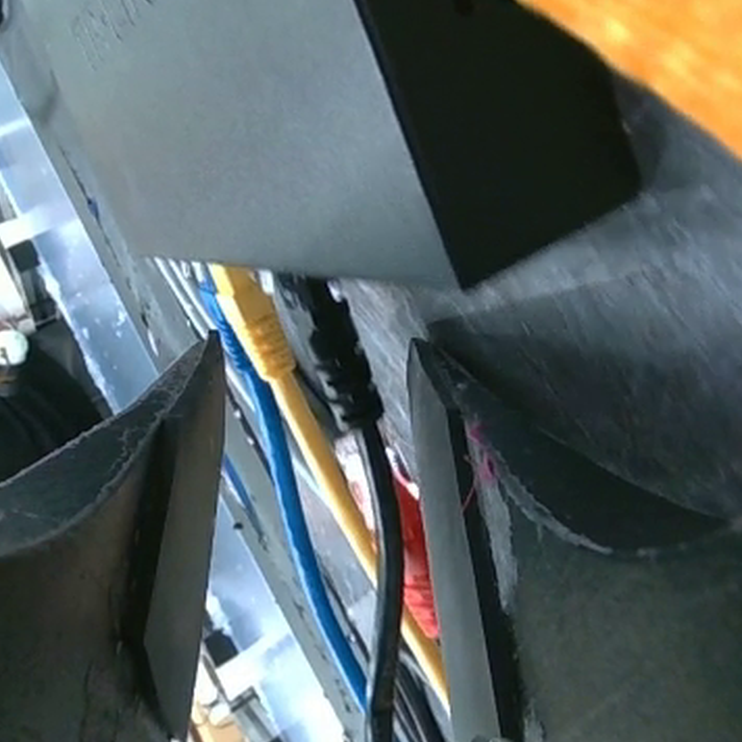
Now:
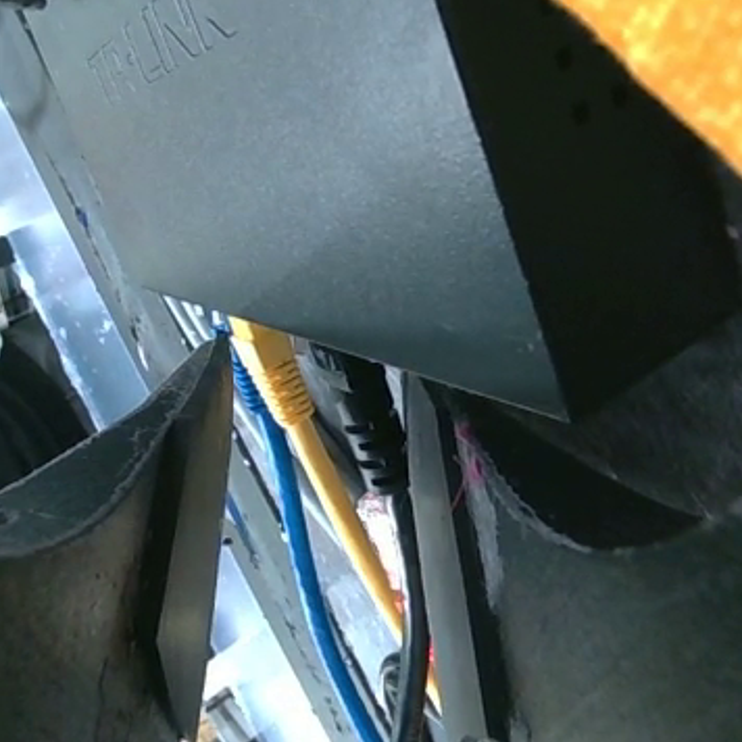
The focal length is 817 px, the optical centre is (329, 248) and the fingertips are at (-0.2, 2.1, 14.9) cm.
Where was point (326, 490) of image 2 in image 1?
[310, 447]
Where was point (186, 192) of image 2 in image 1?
[153, 143]
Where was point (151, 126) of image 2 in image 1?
[124, 80]
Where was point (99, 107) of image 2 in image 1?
[84, 72]
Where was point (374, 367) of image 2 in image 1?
[339, 306]
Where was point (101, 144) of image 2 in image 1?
[85, 112]
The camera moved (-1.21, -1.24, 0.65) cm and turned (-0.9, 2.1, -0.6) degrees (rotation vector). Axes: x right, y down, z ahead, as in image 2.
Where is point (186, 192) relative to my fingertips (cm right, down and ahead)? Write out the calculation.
In image 1: (153, 143)
Lens distortion: small
Without the rotation = (153, 143) rotated by (0.9, -2.1, 0.6) degrees = (122, 127)
Disparity in y = 127 - 192 = -65 px
Pixels from centre = 127 - 248 = -121 px
Depth = (focal length × move down - pixels from centre × move ahead) / disparity = (817 × (-1.24) - (-121) × 0.65) / (-65) = (-1013.08 - (-78.65)) / (-65) = -934.43 / (-65) = 14.4 cm
Right of the camera = (x - centre x) × depth / focal length = (186 - 329) × 14.4 / 817 = -2.5 cm
Down from the camera = (y - centre y) × depth / focal length = (192 - 248) × 14.4 / 817 = -1.0 cm
Offset = (right, down, depth) - fingertips = (-2.5, -1.0, 14.4) - (-0.2, 2.1, 14.9) = (-2.3, -3.1, -0.5) cm
If I closed now, would that point be between the fingertips? no
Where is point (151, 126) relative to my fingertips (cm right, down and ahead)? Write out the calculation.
In image 1: (124, 80)
Lens distortion: small
Without the rotation = (124, 80) rotated by (0.9, -2.1, 0.6) degrees = (93, 63)
Disparity in y = 63 - 126 = -63 px
Pixels from centre = 63 - 248 = -185 px
Depth = (focal length × move down - pixels from centre × move ahead) / disparity = (817 × (-1.24) - (-185) × 0.65) / (-63) = (-1013.08 - (-120.25)) / (-63) = -892.83 / (-63) = 14.2 cm
Right of the camera = (x - centre x) × depth / focal length = (151 - 329) × 14.2 / 817 = -3.1 cm
Down from the camera = (y - centre y) × depth / focal length = (126 - 248) × 14.2 / 817 = -2.1 cm
Offset = (right, down, depth) - fingertips = (-3.1, -2.1, 14.2) - (-0.2, 2.1, 14.9) = (-2.9, -4.2, -0.7) cm
If I closed now, would that point be between the fingertips? no
